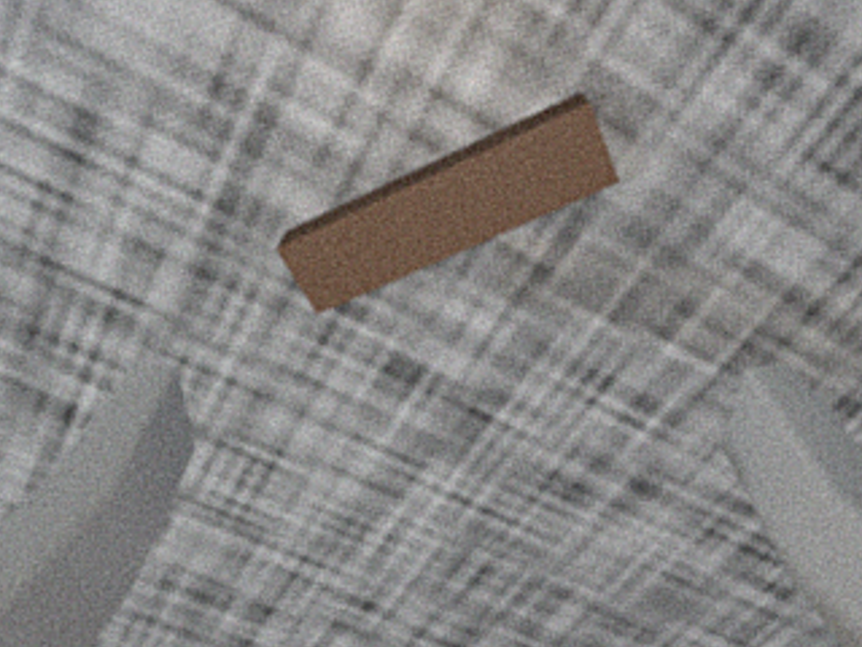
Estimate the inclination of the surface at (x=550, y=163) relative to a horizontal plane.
0 degrees
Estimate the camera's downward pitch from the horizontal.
60 degrees
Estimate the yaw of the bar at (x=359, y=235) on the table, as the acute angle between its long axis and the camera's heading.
63 degrees
